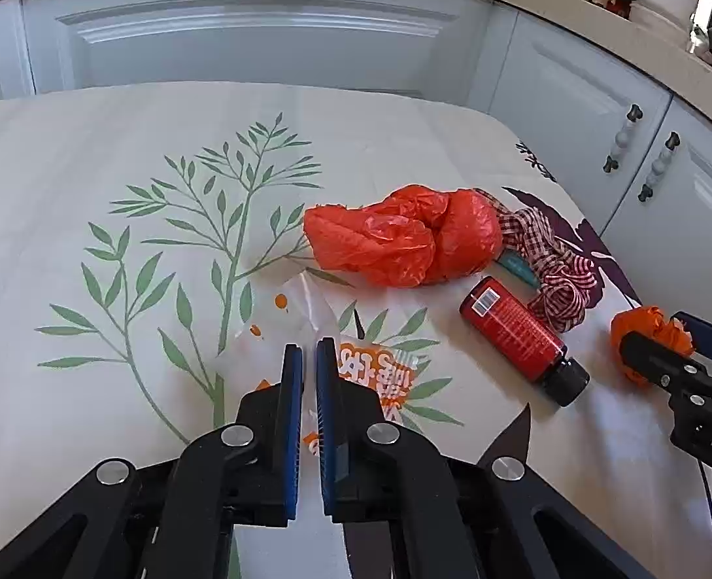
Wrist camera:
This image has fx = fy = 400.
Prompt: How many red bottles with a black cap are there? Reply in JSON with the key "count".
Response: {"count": 1}

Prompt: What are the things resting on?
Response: A table with a leaf-patterned cloth

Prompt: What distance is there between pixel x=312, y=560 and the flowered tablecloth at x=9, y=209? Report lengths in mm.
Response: As the crow flies, pixel x=312, y=560 to the flowered tablecloth at x=9, y=209 is 258 mm.

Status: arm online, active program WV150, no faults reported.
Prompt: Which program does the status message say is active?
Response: The active program is WV150.

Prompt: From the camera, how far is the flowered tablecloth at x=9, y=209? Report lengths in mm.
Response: Judging by eye, the flowered tablecloth at x=9, y=209 is 180 mm from the camera.

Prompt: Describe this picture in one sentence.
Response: A black robot gripper holds a clear plastic wrapper with orange printing over a leaf-patterned tablecloth, near a crumpled red plastic bag, a checked cloth and a red bottle with a black cap.

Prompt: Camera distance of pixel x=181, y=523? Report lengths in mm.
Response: The distance between the lens and pixel x=181, y=523 is 53 mm.

